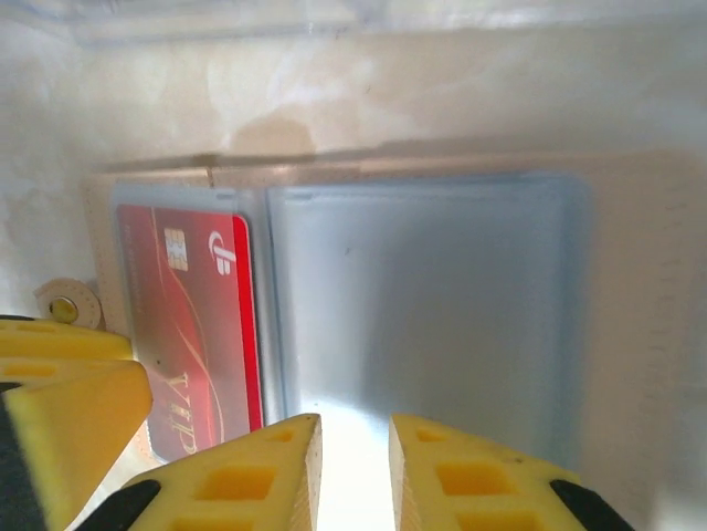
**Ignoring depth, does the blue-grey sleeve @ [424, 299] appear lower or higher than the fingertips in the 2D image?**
Higher.

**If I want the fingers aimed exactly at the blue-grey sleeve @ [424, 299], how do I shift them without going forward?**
1.4 cm right, 2.9 cm up.

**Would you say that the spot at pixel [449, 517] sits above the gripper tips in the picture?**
No.

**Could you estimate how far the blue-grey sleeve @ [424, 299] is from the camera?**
Roughly 8.8 cm.

